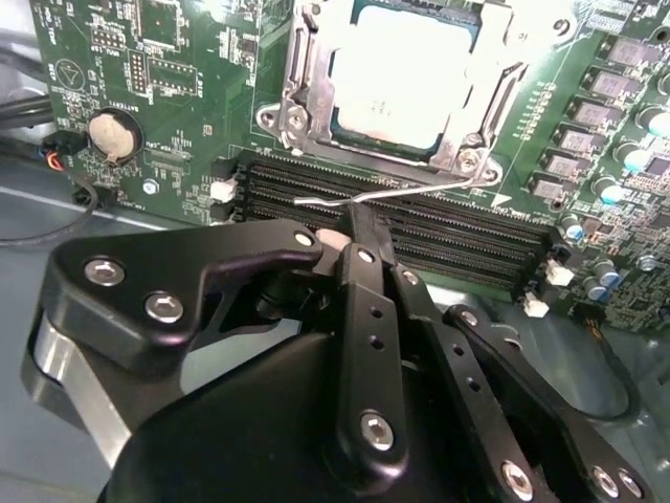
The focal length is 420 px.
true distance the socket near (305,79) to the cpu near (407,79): 1.5 in
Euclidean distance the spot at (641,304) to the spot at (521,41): 5.7 in
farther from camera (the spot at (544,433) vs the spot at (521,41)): the spot at (521,41)
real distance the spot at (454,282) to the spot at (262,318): 5.1 in
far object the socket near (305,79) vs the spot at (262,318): the socket near (305,79)
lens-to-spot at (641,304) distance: 7.9 in
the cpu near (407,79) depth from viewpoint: 5.8 in
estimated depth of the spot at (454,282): 8.2 in
